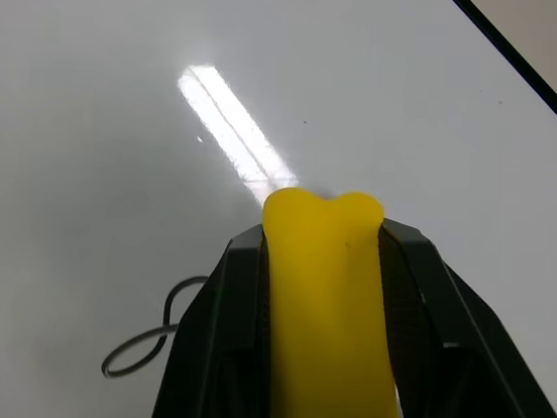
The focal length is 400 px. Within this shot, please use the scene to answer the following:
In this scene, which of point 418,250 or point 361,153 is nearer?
point 418,250

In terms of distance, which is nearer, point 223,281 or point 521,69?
point 223,281

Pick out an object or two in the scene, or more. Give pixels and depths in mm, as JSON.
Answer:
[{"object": "small yellow sponge-like eraser", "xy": [325, 312], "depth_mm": 83}]

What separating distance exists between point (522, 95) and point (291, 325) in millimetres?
110

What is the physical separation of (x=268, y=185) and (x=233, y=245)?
0.151 ft

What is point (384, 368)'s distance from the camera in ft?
0.261

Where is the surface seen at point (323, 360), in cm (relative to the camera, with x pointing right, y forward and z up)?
(0.9, 7.9, -3.0)

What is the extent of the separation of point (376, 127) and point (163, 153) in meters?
0.068

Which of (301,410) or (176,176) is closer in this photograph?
(301,410)

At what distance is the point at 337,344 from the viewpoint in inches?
3.17

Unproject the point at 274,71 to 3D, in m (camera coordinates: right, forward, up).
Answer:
(-0.001, 0.130, 0.046)

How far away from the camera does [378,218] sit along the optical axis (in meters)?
0.093

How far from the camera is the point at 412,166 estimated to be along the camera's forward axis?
12.4 cm

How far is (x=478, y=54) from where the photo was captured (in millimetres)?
132

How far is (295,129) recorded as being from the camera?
0.127 metres

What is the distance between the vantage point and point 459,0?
0.134 m

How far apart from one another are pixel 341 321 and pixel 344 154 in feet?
0.194

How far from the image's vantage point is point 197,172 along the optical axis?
0.125 m
